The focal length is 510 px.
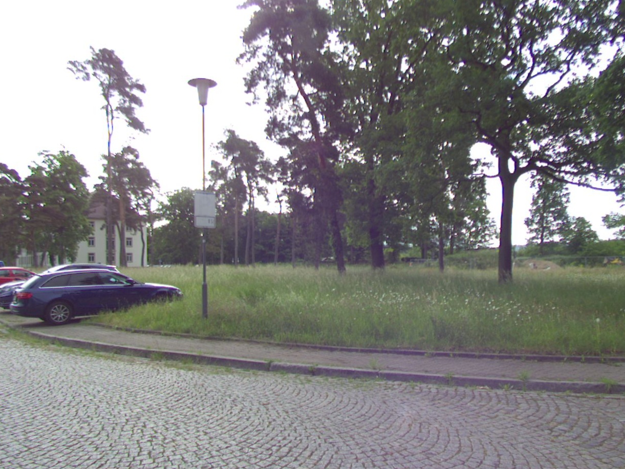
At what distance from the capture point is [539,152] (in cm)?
2280

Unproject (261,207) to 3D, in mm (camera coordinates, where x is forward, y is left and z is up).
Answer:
(78960, 7731, 3971)

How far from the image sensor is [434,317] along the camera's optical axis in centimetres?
906

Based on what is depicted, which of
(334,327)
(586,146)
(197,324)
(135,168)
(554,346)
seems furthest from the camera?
(135,168)

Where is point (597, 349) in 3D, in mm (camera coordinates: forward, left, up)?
(7742, -4420, -1739)

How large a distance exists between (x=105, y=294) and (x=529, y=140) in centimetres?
2020

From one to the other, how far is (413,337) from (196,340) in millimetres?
4320

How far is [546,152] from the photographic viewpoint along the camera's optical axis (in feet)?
74.7

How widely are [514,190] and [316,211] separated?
1390cm

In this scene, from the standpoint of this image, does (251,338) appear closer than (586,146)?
Yes

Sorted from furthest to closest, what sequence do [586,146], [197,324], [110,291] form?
[586,146], [110,291], [197,324]

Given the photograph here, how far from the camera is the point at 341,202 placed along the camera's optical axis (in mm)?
35721

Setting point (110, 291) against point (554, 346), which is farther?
point (110, 291)

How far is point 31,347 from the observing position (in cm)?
1016

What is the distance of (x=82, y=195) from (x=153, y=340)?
75135 mm

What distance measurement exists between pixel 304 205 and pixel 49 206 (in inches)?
2171

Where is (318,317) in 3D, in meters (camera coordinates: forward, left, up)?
(9.98, -0.12, -1.59)

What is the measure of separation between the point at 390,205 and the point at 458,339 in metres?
31.8

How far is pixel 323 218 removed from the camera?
114 ft

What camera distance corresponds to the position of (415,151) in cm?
1987

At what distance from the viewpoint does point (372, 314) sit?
32.0ft

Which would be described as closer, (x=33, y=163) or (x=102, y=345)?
(x=102, y=345)

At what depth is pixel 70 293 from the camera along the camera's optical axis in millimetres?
13843
